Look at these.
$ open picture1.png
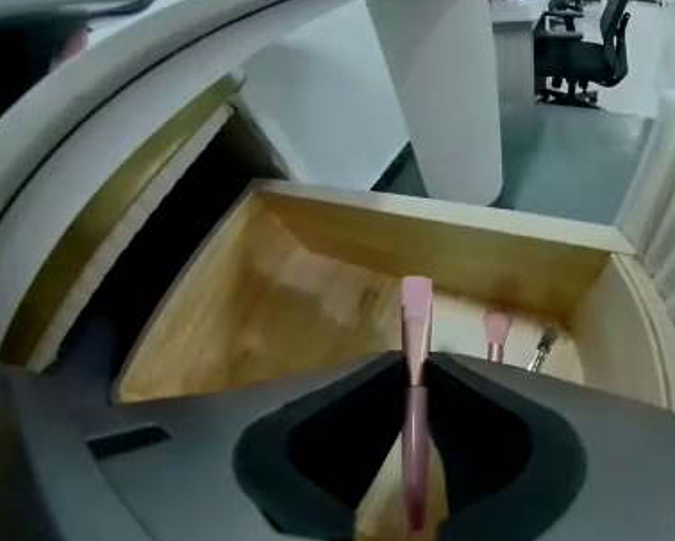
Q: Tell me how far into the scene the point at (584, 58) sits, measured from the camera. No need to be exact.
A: 68 cm
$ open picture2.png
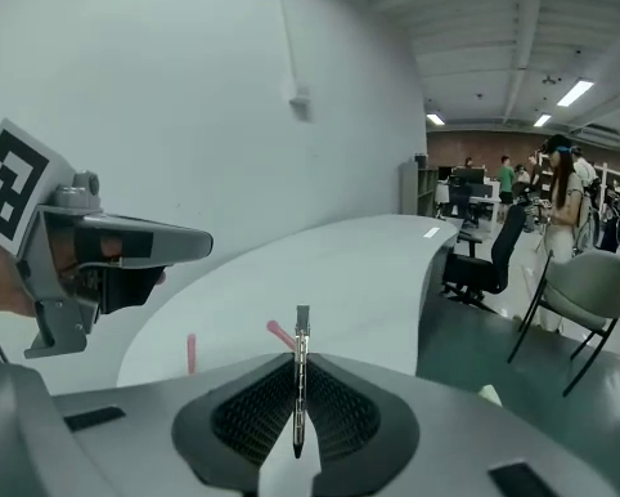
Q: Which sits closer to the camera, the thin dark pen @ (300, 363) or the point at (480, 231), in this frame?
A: The thin dark pen @ (300, 363)
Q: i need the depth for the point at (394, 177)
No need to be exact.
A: 142 cm
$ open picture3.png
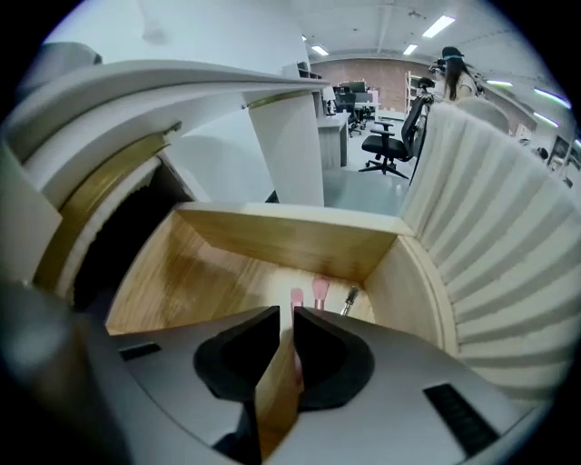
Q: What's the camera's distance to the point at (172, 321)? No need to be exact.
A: 16 cm
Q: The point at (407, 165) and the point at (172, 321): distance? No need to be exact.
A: 266 cm
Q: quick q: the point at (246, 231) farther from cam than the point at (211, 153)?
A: No
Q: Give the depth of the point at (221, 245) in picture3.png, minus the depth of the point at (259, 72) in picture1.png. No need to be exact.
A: -36 cm
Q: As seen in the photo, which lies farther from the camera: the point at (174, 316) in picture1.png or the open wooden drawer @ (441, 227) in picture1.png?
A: The point at (174, 316) in picture1.png
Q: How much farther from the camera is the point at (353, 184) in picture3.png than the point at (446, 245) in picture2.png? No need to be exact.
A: 51 cm
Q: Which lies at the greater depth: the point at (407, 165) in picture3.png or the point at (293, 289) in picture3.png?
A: The point at (407, 165) in picture3.png
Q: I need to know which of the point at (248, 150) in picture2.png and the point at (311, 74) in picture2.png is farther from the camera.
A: The point at (311, 74) in picture2.png
